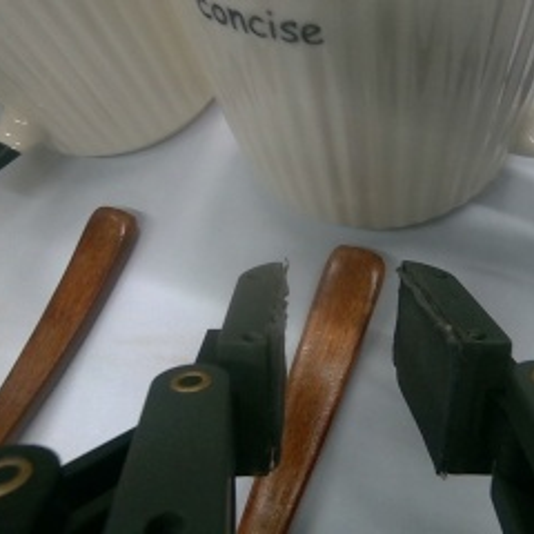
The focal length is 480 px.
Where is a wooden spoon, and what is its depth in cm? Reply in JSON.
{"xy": [110, 234], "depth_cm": 14.5}
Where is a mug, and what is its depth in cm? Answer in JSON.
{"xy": [374, 92], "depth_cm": 8.4}
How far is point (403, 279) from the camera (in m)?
0.091
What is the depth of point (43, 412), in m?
0.133
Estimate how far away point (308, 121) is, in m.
0.094
